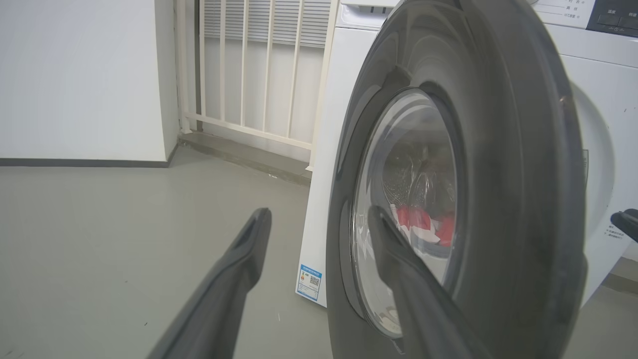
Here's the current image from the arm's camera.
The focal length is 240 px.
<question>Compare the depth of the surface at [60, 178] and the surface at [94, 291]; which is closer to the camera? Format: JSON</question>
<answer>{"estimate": "surface at [94, 291]"}</answer>
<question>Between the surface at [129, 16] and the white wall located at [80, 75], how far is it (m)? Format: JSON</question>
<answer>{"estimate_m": 0.43}</answer>
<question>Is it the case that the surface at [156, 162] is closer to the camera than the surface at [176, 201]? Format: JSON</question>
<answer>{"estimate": false}</answer>
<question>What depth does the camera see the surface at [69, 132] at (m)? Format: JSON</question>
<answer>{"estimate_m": 1.37}</answer>
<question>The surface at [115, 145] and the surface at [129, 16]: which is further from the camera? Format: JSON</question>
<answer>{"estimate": "surface at [115, 145]"}</answer>
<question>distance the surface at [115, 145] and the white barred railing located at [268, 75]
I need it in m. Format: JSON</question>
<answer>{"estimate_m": 1.06}</answer>
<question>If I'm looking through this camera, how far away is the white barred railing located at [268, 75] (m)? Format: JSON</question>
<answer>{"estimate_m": 1.48}</answer>
